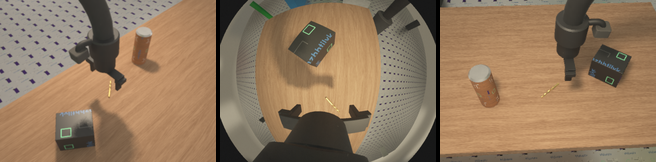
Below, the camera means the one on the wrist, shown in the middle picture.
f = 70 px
[request] am I lined up on the drill bit at pixel (331, 104) to within 2 cm
[A] Yes
[B] No
[reply] [B] No
[request] How do I reposition the tool tip sideways and up or down so it's aimed at the box at pixel (313, 43)?
[A] 2.6 cm right, then 12.9 cm up
[B] 2.6 cm left, then 12.9 cm up
[C] 2.6 cm right, then 12.9 cm down
[D] 2.6 cm left, then 12.9 cm down
[reply] [B] 2.6 cm left, then 12.9 cm up
